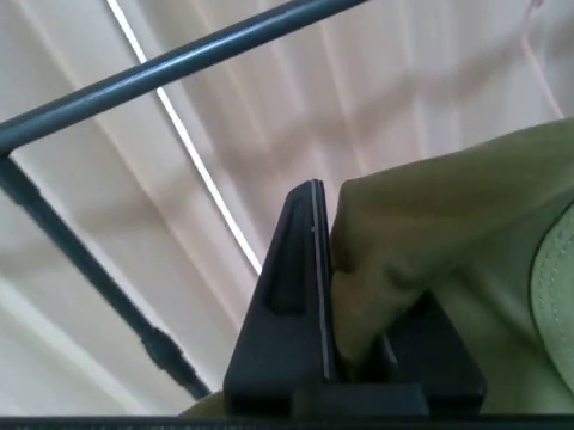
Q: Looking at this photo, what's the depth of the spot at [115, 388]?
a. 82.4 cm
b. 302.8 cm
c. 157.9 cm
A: a. 82.4 cm
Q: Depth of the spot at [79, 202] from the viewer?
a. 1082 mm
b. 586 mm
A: b. 586 mm
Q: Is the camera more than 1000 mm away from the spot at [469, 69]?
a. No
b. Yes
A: a. No
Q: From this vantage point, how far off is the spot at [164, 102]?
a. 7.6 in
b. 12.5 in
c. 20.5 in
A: c. 20.5 in
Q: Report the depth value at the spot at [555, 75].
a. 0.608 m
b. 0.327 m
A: a. 0.608 m
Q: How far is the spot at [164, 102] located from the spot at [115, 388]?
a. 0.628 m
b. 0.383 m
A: a. 0.628 m
